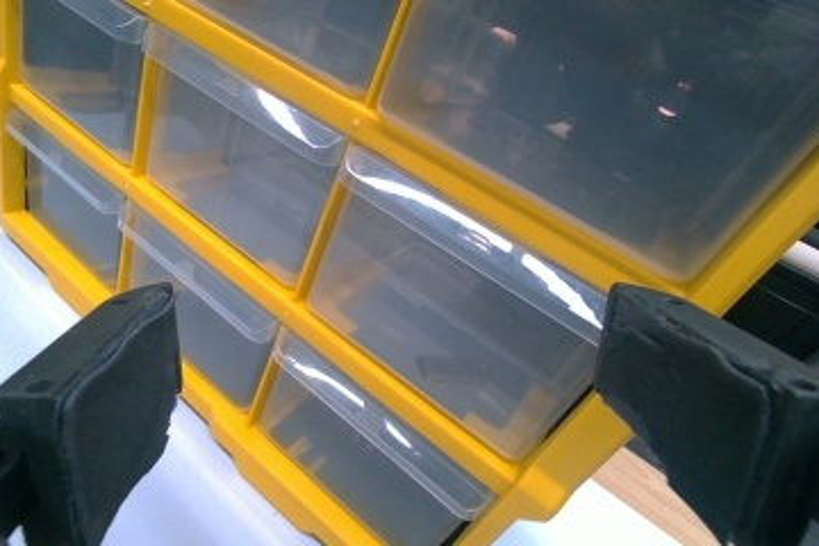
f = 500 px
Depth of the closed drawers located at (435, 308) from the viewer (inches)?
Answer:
Close to 7.6 in.
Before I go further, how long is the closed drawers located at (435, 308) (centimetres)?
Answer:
It's 11.0 cm long.
